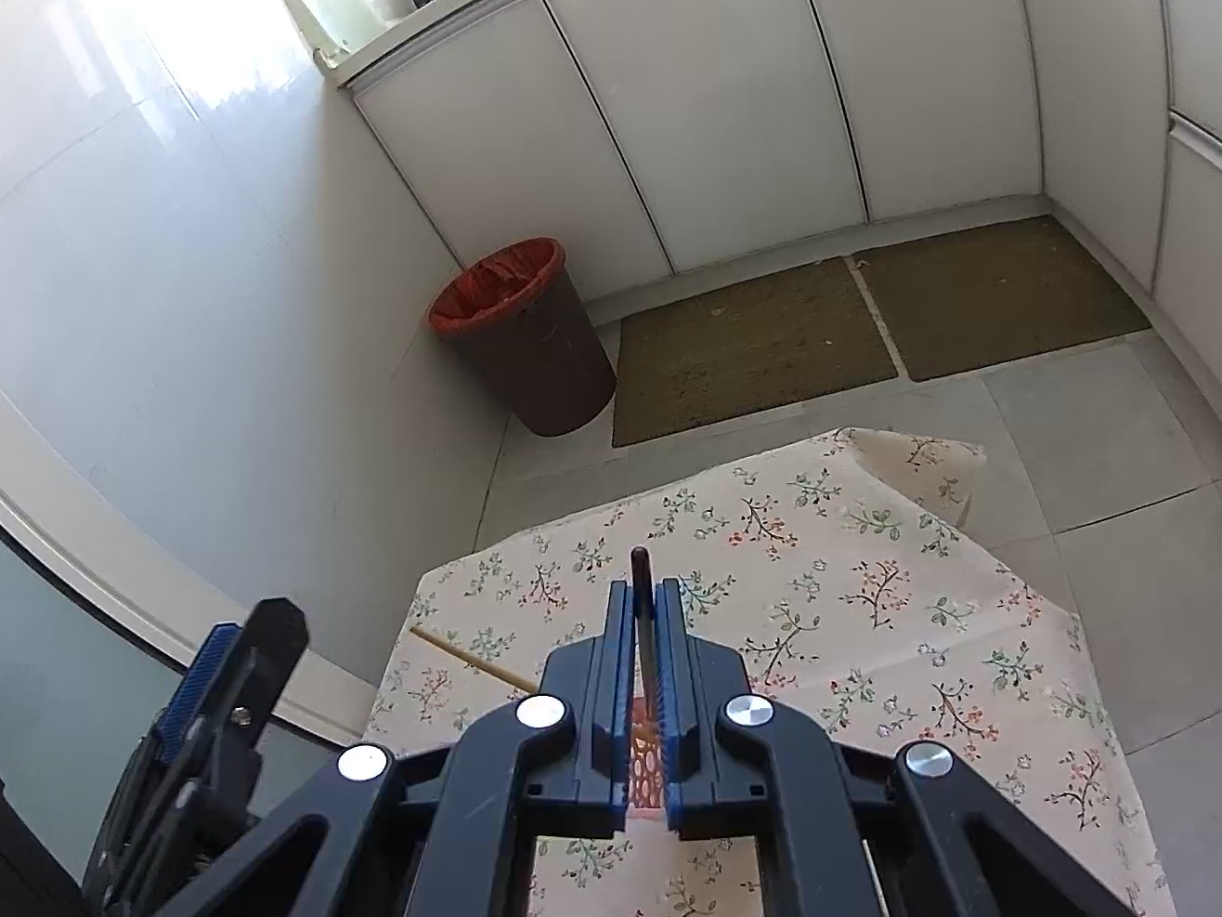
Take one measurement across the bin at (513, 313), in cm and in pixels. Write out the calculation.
True span ≈ 22.4 cm
Edges: (486, 384), (578, 296)
Apparent span = √((578 - 486)² + (384 - 296)²) = 127 px
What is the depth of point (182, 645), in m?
0.336
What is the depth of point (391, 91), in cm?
79.6
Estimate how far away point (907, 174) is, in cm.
90.0
